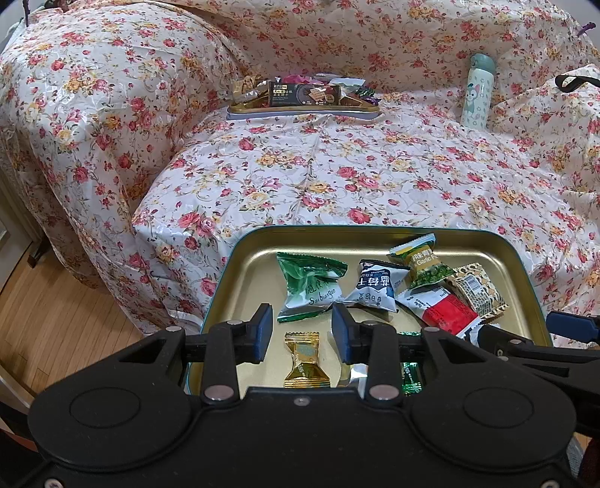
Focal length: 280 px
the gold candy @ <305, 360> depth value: 203mm
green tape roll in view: no
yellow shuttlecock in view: no
